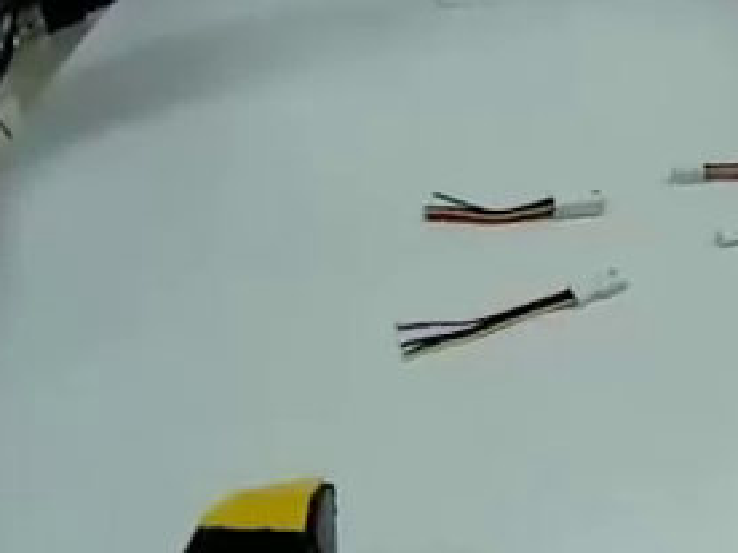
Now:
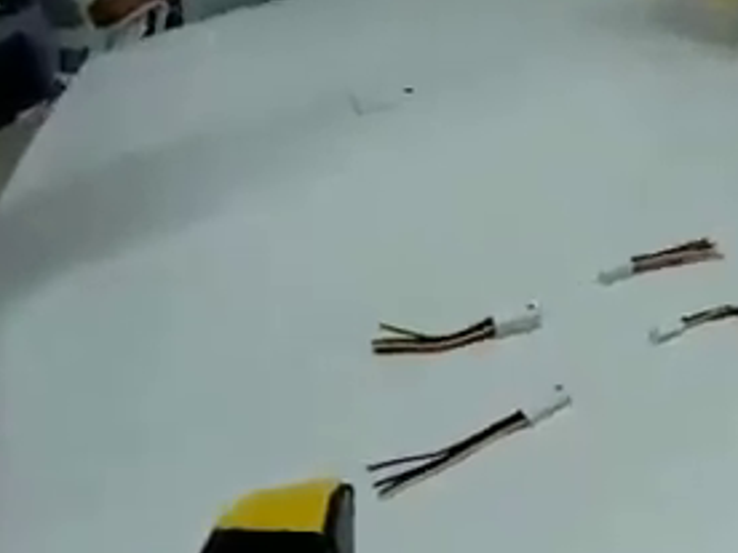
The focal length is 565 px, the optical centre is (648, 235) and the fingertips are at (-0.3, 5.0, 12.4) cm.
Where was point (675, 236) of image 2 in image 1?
out of view
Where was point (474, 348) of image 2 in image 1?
[531, 225]
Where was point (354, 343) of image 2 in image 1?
[404, 210]
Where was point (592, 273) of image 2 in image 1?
[663, 172]
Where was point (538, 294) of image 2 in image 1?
[603, 184]
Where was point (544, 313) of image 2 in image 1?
[608, 201]
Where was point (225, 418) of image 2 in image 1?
[258, 270]
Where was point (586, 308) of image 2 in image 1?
[653, 203]
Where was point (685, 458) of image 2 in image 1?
out of view
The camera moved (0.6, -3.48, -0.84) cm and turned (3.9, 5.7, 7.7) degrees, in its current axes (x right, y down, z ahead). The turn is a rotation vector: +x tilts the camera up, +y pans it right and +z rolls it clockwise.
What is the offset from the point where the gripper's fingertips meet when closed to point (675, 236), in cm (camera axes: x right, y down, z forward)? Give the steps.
In image 1: out of view, so can't triangulate
Estimated depth ≈ 37.2 cm
Right of the camera = (x − centre x) × depth / focal length = (675 − 648) × 37.2 / 565 = 1.8 cm
Down from the camera = (y − centre y) × depth / focal length = (236 − 235) × 37.2 / 565 = 0.1 cm
Offset = (right, down, depth) − fingertips = (1.8, 0.1, 37.2) − (-0.3, 5.0, 12.4) = (2.1, -4.9, 24.8) cm
If I closed now, would that point be between the fingertips? no
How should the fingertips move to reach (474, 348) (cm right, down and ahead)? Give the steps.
In image 1: (531, 225)
Lens distortion: too large to triangulate
Estimated depth ≈ 27.5 cm
Right of the camera ≈ -8.9 cm
Down from the camera ≈ 5.8 cm
Offset = (right, down, depth) − fingertips = (-8.9, 5.8, 27.5) − (-0.3, 5.0, 12.4) = (-8.6, 0.8, 15.1) cm
If I closed now, would that point be between the fingertips? no
